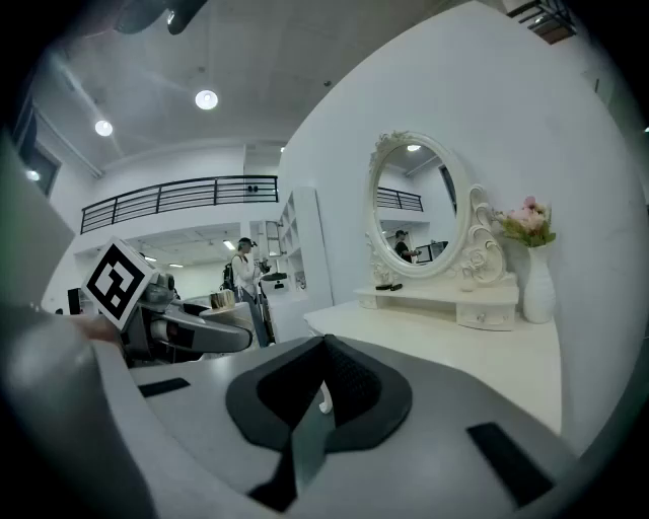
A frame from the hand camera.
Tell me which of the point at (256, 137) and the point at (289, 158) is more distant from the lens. the point at (256, 137)
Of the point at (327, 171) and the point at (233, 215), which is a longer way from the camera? the point at (233, 215)
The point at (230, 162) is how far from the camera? around 3.43 m
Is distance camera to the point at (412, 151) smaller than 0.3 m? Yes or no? no
